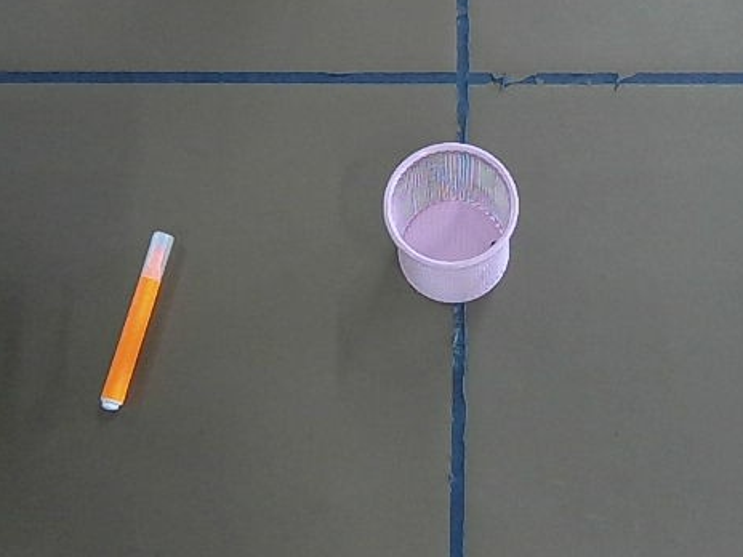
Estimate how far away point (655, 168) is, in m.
0.872
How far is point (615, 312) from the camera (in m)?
0.828
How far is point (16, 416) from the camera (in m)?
0.796
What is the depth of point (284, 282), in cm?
83.9
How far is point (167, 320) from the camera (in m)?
0.825
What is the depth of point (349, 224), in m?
0.853
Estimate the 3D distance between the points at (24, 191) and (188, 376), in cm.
19.8
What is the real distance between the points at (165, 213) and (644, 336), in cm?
37.4
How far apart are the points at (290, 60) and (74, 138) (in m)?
0.180
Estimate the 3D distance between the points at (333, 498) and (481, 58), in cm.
36.1
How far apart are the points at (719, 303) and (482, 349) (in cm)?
18.0
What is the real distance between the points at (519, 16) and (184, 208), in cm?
30.9
